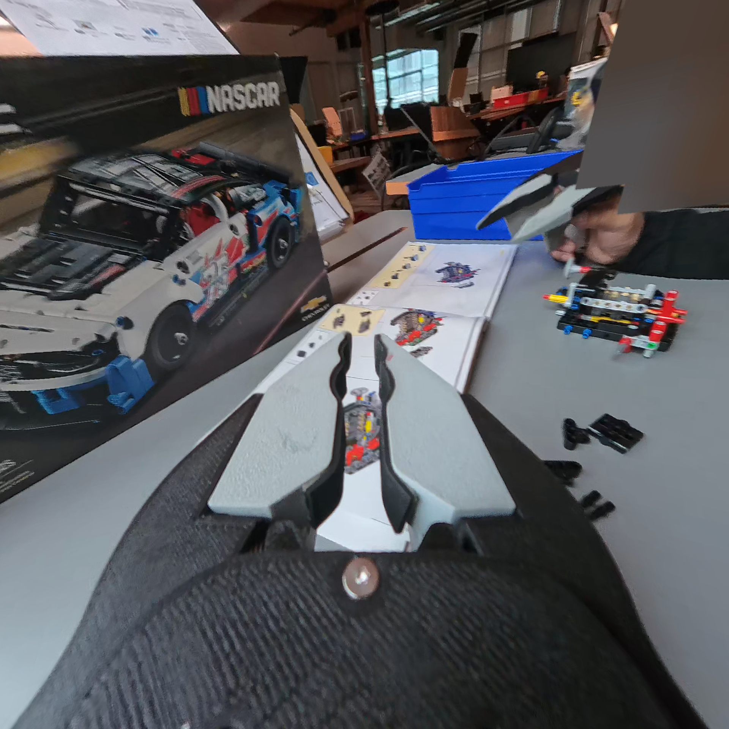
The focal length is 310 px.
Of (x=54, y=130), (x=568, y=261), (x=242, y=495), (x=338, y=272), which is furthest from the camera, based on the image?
(x=338, y=272)

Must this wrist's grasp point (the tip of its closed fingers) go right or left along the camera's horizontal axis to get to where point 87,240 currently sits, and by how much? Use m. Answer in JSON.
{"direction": "left", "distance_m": 0.212}

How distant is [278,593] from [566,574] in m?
0.05

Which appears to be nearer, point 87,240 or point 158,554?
point 158,554

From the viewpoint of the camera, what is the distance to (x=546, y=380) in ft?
0.86

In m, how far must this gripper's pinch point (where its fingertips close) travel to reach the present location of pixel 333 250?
0.56

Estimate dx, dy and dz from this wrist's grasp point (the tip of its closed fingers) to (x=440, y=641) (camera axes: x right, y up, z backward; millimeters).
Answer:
(11, -54, 109)

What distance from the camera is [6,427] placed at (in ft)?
0.77

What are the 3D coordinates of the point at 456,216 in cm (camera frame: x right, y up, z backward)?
(16.8, 27.1, -56.1)

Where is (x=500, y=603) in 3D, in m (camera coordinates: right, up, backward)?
(0.021, -0.037, -0.047)

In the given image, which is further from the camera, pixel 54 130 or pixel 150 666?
pixel 54 130

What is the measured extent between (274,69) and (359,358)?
0.910 feet

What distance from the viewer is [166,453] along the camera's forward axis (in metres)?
0.26

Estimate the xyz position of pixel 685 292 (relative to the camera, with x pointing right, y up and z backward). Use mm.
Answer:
(349, 78, -333)

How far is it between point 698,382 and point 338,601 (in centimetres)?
32.6

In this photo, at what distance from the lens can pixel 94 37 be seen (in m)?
0.36

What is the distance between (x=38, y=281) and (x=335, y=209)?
1.405ft

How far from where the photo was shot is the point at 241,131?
11.06 inches

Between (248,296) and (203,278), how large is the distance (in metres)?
0.05

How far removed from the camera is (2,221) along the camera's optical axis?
0.20 m

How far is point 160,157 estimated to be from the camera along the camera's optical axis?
24.8 cm

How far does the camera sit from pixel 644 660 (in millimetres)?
45

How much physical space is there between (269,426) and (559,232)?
40.0cm

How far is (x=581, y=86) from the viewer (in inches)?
29.08

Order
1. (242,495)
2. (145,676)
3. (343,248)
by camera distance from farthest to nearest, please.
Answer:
1. (343,248)
2. (242,495)
3. (145,676)

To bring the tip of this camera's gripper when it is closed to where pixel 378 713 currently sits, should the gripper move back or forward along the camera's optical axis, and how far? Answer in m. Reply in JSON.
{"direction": "back", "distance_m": 0.115}

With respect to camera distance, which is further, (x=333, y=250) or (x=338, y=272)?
(x=333, y=250)
